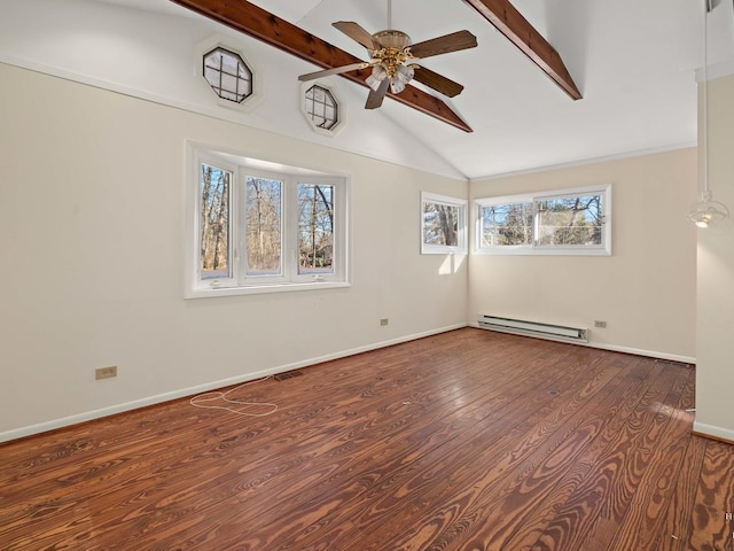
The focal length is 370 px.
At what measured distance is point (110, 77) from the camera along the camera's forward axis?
2.72 m

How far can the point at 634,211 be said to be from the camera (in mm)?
4441

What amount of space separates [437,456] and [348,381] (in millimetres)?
1462

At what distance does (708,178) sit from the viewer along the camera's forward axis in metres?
2.47

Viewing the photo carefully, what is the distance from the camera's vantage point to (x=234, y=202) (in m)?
3.74

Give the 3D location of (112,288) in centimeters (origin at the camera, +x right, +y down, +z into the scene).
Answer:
(-193, 10, 279)

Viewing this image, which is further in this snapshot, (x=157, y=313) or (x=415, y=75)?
(x=157, y=313)

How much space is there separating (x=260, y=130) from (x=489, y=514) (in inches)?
139

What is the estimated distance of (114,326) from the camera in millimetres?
2797

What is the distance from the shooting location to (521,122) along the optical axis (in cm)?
430

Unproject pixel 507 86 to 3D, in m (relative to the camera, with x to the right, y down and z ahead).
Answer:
(1.46, -1.96, 3.80)

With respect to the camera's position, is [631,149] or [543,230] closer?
[631,149]

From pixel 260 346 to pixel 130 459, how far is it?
1.57m

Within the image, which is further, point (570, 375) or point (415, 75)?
point (570, 375)

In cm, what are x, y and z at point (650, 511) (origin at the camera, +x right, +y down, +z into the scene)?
(135, 112, 175)

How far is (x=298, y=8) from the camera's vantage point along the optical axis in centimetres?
298

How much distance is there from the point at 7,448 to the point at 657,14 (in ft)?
17.6

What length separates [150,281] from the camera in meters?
2.96

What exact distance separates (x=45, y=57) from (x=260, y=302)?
2.38m

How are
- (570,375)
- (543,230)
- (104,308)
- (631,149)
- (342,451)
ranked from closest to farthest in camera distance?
(342,451)
(104,308)
(570,375)
(631,149)
(543,230)

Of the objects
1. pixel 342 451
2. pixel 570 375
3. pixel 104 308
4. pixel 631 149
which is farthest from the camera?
pixel 631 149

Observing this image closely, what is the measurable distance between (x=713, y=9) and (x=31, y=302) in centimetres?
511

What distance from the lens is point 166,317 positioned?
305 centimetres
